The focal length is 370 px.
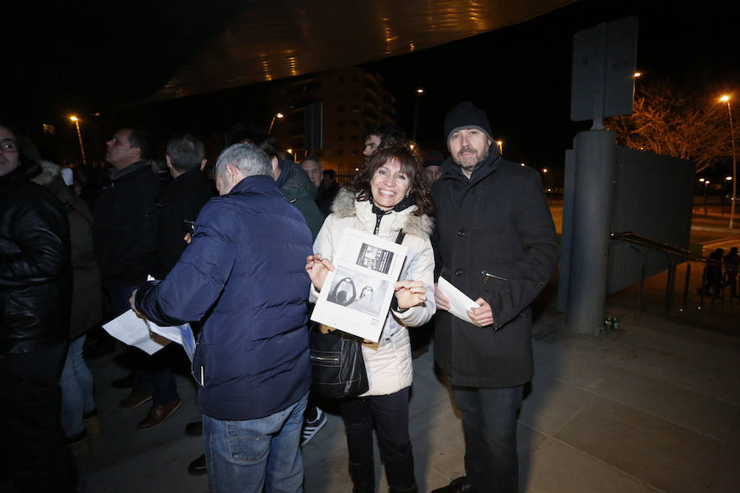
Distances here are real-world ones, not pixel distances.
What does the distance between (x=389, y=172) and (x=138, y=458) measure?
2.99 m

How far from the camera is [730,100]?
851 inches

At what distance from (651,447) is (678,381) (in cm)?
152

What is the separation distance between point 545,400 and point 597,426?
0.51 meters

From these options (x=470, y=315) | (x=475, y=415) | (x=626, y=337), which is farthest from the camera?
(x=626, y=337)

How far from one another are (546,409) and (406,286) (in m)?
2.69

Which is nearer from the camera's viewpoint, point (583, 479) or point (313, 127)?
point (583, 479)

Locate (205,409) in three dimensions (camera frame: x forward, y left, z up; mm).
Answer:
(1769, 778, -770)

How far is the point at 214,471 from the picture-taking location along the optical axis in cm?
182

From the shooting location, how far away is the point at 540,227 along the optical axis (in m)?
2.10

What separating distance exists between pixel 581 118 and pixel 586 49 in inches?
35.4

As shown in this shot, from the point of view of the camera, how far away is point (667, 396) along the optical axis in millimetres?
3748

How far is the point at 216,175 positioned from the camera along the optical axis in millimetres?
1995

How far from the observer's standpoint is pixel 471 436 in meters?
2.44

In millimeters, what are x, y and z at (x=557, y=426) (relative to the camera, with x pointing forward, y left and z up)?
(3306, -1673, -1596)

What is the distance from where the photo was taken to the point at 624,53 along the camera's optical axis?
15.6 feet

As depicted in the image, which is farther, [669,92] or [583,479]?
[669,92]

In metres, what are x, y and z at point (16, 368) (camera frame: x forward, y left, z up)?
(2.16, 2.02, -0.70)

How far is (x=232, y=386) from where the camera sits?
5.67 ft

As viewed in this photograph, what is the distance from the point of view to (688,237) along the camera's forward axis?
8.69 meters

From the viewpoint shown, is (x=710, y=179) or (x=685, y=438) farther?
(x=710, y=179)

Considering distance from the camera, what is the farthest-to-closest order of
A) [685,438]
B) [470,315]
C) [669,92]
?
[669,92]
[685,438]
[470,315]

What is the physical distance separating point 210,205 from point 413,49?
909 centimetres
